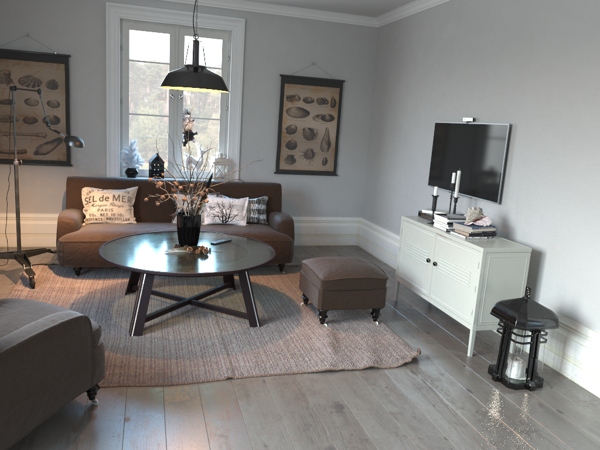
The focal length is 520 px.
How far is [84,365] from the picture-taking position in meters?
2.44

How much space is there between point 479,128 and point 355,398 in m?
2.47

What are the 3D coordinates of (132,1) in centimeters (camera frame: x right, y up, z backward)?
(-173, 228, -539)

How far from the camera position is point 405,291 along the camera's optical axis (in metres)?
4.85

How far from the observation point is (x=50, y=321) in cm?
229

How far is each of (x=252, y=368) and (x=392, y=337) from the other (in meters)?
1.12

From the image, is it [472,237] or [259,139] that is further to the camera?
[259,139]

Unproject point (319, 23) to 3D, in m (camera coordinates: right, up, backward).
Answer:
(0.22, 2.27, -5.96)

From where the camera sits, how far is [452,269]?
3702 millimetres

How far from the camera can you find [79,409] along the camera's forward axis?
2.60 m

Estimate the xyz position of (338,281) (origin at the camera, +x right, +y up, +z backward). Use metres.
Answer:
(0.28, -0.43, -3.76)

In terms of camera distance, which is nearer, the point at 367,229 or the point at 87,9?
the point at 87,9

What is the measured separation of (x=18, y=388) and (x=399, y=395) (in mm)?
1928

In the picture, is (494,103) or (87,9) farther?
(87,9)

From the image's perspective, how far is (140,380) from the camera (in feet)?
9.50

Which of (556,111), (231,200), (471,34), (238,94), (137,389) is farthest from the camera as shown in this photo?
(238,94)

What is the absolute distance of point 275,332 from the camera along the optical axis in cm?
368

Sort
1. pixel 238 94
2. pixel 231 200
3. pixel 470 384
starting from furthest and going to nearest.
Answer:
pixel 238 94 > pixel 231 200 > pixel 470 384

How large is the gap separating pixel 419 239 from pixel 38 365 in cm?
288

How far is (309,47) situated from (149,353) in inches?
160

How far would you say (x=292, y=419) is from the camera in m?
2.63

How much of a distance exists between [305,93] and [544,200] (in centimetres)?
324

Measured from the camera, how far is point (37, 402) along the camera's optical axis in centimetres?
222
